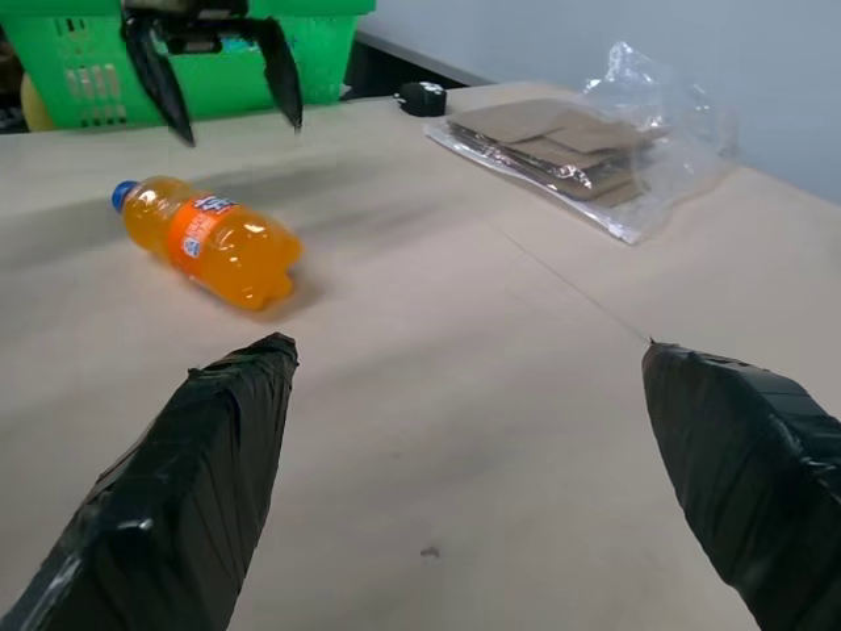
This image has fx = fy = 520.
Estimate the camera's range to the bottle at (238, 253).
roughly 31.2 centimeters
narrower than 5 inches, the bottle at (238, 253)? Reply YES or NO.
YES
